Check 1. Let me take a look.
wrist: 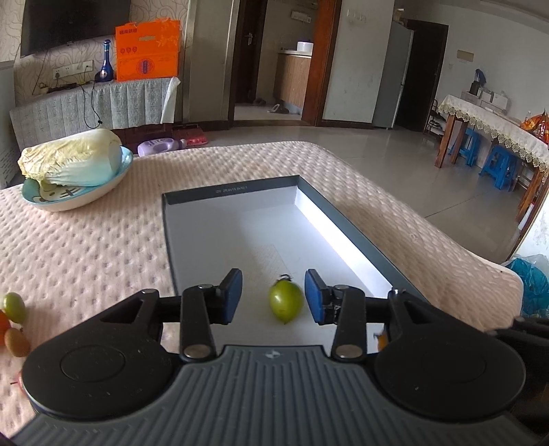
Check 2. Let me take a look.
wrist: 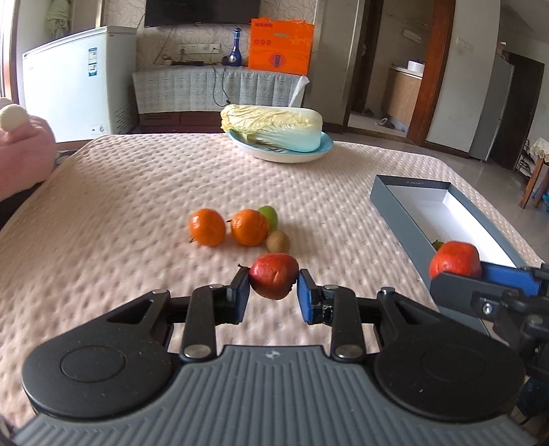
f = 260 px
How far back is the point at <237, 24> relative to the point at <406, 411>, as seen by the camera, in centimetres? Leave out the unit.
154.2

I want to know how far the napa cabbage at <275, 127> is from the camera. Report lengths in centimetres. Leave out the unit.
44.3

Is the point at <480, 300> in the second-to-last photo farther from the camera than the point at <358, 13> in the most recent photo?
no

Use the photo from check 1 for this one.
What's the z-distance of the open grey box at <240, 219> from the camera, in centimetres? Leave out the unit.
29.4

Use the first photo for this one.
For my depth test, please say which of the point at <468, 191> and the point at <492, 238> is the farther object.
point at <468, 191>

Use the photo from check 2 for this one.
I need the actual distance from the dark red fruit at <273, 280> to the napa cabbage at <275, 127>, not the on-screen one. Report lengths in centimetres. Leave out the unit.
36.0

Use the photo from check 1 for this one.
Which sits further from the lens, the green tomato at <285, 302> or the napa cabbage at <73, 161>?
napa cabbage

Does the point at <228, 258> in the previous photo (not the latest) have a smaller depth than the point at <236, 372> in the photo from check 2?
no

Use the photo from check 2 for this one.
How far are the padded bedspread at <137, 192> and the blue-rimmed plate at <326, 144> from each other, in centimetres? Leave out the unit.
34.7

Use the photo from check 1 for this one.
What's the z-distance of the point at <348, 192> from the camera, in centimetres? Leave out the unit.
39.9

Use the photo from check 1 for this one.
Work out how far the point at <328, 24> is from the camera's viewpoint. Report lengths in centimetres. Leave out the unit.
194.9

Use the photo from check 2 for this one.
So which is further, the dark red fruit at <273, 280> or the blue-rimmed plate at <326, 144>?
blue-rimmed plate

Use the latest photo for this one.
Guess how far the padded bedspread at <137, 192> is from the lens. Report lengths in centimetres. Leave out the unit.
32.4

